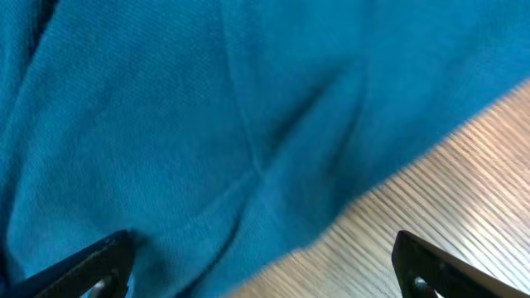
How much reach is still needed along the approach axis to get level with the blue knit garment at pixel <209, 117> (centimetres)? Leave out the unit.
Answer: 3.6
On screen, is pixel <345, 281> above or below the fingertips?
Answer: below
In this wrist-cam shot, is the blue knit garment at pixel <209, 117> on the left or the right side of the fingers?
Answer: left
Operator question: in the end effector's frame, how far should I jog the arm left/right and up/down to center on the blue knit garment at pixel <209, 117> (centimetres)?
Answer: left 2.3, up 3.5
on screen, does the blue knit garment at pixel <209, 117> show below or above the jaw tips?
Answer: above
